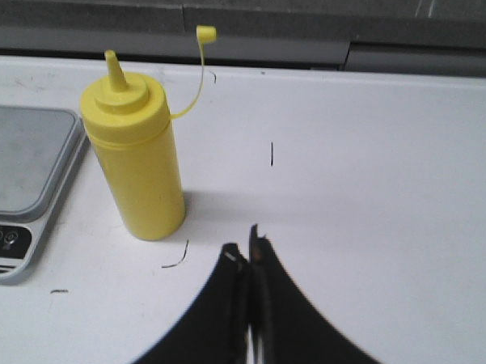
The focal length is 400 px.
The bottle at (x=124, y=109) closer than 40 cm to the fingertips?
Yes.
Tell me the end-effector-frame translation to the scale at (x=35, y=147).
21.9 cm left, then 6.1 cm down, then 29.8 cm forward.
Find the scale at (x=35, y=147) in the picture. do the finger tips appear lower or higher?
Lower.
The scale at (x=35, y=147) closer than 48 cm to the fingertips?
Yes.
